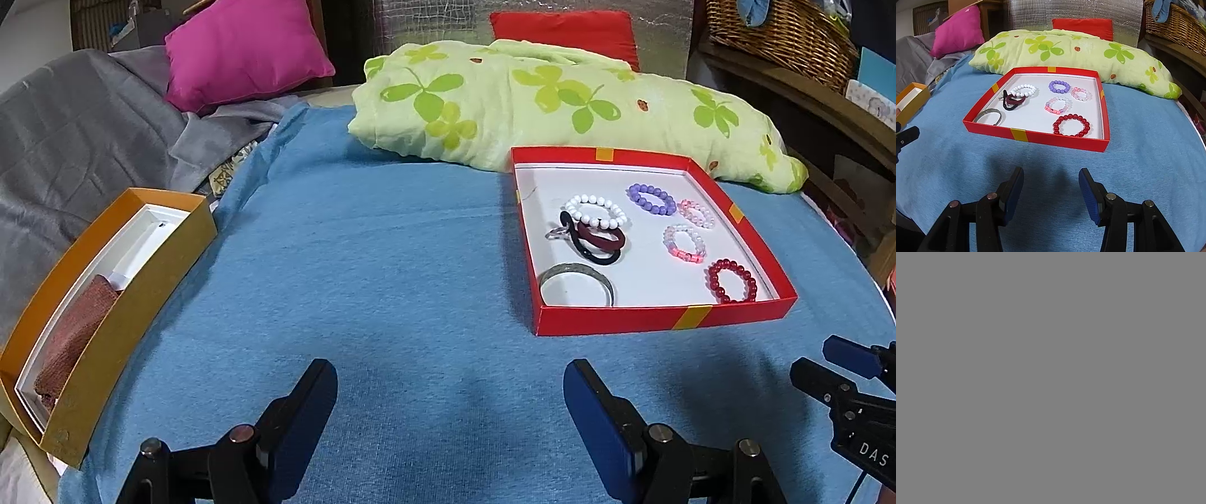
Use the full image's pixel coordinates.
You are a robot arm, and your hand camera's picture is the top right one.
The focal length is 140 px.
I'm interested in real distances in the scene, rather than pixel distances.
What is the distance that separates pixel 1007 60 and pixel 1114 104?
1.197 ft

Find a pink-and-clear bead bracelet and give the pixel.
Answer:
[1059, 106]

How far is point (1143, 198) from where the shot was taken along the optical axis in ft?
0.458

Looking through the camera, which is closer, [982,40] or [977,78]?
[977,78]

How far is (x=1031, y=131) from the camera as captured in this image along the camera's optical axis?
19.9 centimetres

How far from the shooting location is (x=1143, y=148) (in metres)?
0.207

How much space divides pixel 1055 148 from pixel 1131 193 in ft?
0.450

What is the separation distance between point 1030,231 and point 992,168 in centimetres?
10.7

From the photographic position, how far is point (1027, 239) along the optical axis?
11.4 cm

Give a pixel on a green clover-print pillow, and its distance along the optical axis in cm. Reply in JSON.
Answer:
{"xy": [1070, 52], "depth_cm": 37.8}

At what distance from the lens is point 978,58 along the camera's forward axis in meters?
0.414

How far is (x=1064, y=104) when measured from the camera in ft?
0.935

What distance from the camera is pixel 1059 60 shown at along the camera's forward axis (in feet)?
1.265

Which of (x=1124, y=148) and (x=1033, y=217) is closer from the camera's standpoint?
(x=1033, y=217)

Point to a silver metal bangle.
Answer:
(990, 115)

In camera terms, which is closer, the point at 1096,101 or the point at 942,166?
the point at 942,166

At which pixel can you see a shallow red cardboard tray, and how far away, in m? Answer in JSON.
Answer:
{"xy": [1061, 139], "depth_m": 0.198}

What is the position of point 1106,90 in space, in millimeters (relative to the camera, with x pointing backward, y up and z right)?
(-354, 104, 160)

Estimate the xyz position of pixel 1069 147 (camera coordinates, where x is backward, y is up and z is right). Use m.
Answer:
(-0.209, -0.034, 0.028)

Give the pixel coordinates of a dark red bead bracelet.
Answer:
(1072, 126)

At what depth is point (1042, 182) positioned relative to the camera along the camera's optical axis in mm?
170

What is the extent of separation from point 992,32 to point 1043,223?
115.0cm
